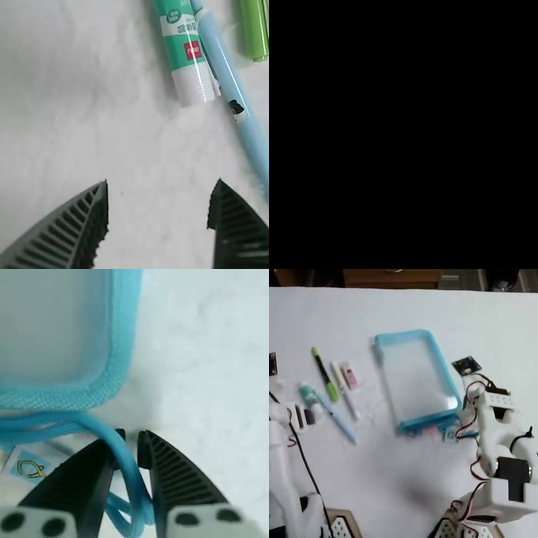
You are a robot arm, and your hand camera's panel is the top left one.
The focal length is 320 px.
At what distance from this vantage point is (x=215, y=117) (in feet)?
0.58

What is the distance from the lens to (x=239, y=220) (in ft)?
0.34

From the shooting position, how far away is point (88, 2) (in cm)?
15.8

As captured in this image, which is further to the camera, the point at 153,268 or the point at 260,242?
the point at 153,268

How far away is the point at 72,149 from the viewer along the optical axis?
0.18m

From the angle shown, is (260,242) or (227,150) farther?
(227,150)

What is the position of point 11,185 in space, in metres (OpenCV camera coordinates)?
(-0.070, 0.029, 0.181)

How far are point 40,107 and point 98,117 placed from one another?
0.105 ft

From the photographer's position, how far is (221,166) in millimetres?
185

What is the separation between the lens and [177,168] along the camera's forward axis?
0.603 feet

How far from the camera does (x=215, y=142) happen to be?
0.593 feet

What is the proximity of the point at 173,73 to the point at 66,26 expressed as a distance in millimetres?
59

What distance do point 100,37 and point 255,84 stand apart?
85mm

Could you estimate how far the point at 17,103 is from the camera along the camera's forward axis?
169 millimetres

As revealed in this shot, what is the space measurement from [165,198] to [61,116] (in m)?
0.08

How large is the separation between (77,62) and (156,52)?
0.136 ft

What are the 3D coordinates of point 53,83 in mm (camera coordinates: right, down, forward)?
(-43, -27, 168)

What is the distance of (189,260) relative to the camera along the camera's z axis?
0.20m

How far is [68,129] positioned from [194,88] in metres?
0.07

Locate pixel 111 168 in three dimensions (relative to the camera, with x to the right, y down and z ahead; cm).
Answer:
(-1.3, 1.9, 18.2)
